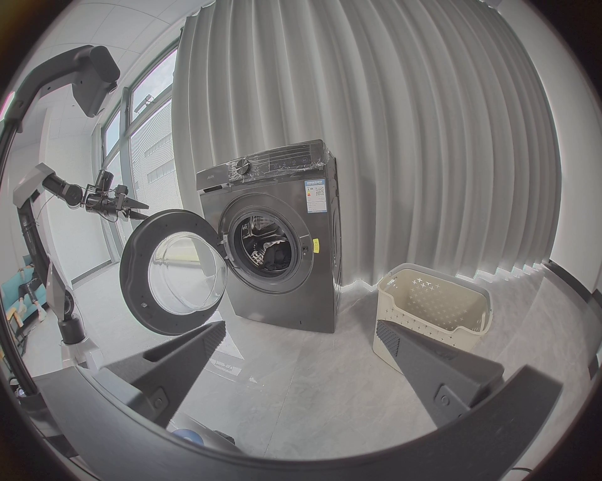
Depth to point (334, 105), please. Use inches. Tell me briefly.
28.6 inches or so.
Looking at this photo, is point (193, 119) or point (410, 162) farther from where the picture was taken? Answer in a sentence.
Point (193, 119), it's more distant.
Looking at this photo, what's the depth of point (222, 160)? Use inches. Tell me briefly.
Maybe 39.2 inches.
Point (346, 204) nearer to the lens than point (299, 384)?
nope
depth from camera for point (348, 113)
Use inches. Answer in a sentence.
Point (348, 113) sits about 29.6 inches away.
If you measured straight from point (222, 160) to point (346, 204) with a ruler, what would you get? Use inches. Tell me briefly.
Roughly 34.7 inches.
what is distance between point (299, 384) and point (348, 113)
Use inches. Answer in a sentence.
That's roughly 52.2 inches.
